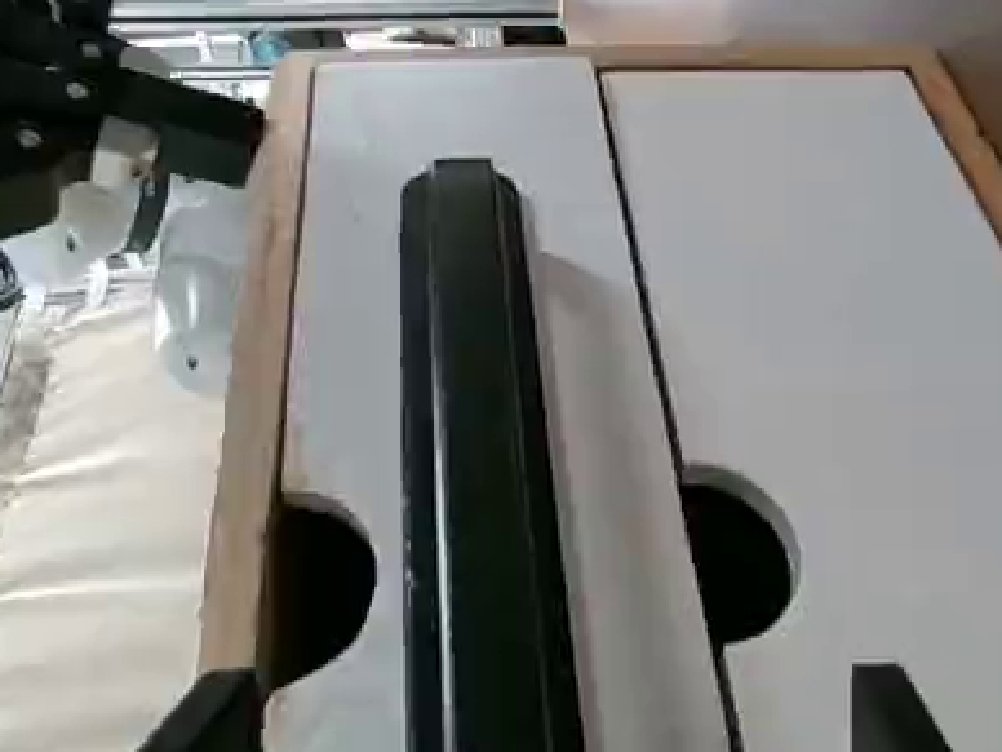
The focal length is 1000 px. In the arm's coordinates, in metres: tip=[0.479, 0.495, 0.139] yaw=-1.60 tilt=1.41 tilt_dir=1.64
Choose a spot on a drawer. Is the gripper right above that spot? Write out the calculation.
Drawer: pixel (357, 396)
Going straight down, the gripper lands at: (563, 669)
Gap right in the image ≈ -0.076 m
Gap up in the image ≈ 0.024 m
Image right, in the arm's axes = (cos(yaw), sin(yaw)) = (cos(-1.60), sin(-1.60)) = (-0.029, -1.000)
Image up, in the arm's axes = (-sin(yaw), cos(yaw)) = (1.000, -0.029)
Move = gap right × image right + gap up × image up = -0.076 × (-0.029, -1.000) + 0.024 × (1.000, -0.029) = (0.026, 0.075) m
New position = tip + move = (0.479, 0.495) + (0.026, 0.075) = (0.505, 0.570) m
Distance to move = √(0.026² + 0.075²) = 0.079 m
Lined up (within 0.02 m)? 0.079 ≥ 0.02, so no
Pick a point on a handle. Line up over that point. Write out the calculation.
Handle: pixel (489, 549)
Going straight down, the gripper lands at: (563, 669)
Gap right in the image ≈ -0.013 m
Gap up in the image ≈ 0.015 m
Image right, in the arm's axes = (cos(yaw), sin(yaw)) = (cos(-1.60), sin(-1.60)) = (-0.029, -1.000)
Image up, in the arm's axes = (-sin(yaw), cos(yaw)) = (1.000, -0.029)
Move = gap right × image right + gap up × image up = -0.013 × (-0.029, -1.000) + 0.015 × (1.000, -0.029) = (0.015, 0.013) m
New position = tip + move = (0.479, 0.495) + (0.015, 0.013) = (0.494, 0.508) m
Distance to move = √(0.015² + 0.013²) = 0.01985 m
Lined up to begin with (within 0.02 m)? 0.01985 < 0.02, so yes
